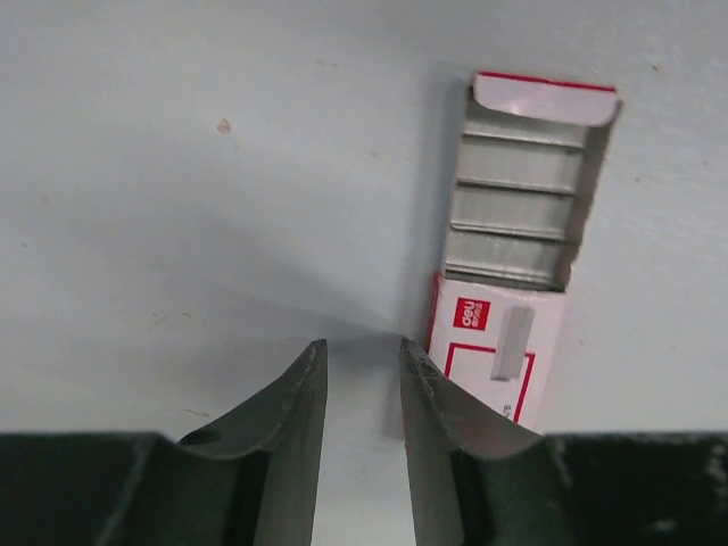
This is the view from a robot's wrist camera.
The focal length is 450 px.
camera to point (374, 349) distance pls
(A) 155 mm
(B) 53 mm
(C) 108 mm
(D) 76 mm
A
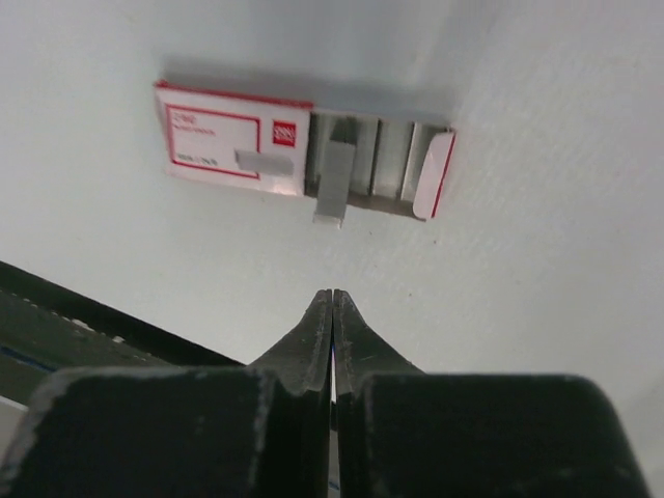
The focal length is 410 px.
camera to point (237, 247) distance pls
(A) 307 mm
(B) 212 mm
B
